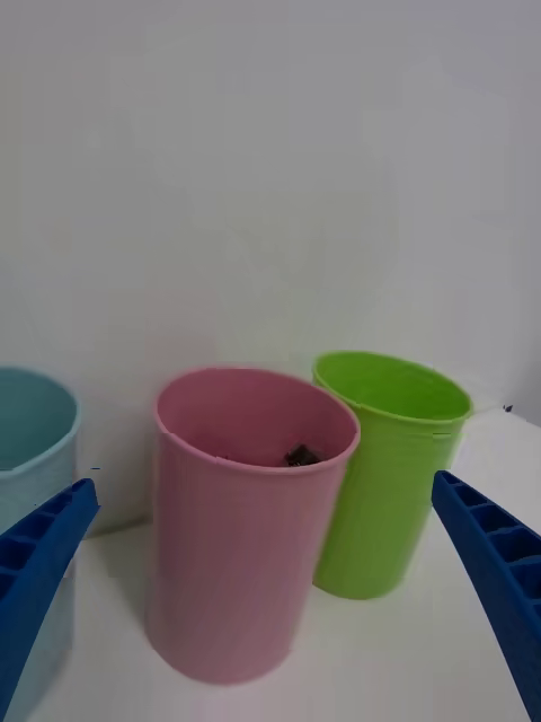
Question: What's the depth to the light blue bin? Report lengths in cm. Answer "null" if you can't see it.
Answer: 24.7 cm

